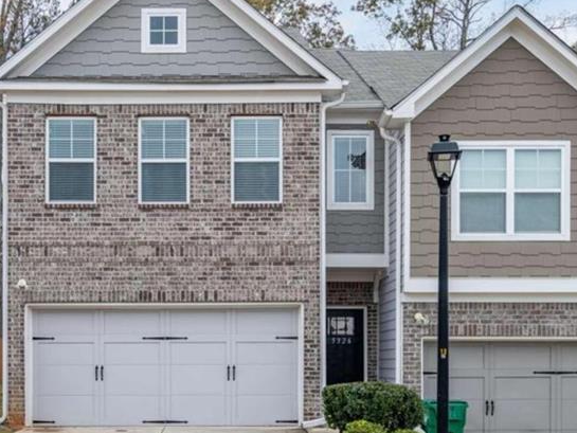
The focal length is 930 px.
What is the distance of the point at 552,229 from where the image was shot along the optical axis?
15.0 metres

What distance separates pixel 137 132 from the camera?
50.5 feet

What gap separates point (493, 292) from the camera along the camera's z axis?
14.9 metres

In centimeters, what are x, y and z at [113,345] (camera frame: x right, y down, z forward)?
(-291, 215, 1547)

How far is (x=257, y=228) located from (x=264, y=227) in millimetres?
106

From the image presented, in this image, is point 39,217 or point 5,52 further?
point 5,52

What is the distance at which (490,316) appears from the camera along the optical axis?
15.1 m

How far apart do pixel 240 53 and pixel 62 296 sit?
5.02 metres

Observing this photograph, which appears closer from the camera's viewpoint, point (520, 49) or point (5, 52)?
point (520, 49)

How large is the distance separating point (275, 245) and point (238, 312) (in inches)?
51.6

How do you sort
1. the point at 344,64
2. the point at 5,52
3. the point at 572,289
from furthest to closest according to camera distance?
1. the point at 5,52
2. the point at 344,64
3. the point at 572,289

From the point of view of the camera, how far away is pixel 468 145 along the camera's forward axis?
592 inches

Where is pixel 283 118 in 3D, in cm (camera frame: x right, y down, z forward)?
(-9, -163, 1550)

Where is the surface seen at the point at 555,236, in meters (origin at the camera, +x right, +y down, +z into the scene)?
(4.23, 0.32, 14.94)

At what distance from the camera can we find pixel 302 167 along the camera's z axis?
1537 centimetres

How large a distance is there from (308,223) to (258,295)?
1.44 meters

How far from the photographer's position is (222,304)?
15.4 metres

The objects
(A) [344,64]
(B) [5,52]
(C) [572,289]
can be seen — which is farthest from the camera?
(B) [5,52]

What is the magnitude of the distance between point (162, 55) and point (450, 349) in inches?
269

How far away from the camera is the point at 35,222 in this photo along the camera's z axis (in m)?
15.2

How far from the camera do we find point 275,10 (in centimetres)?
3183

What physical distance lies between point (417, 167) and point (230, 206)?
311 cm

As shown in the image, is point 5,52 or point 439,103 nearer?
point 439,103
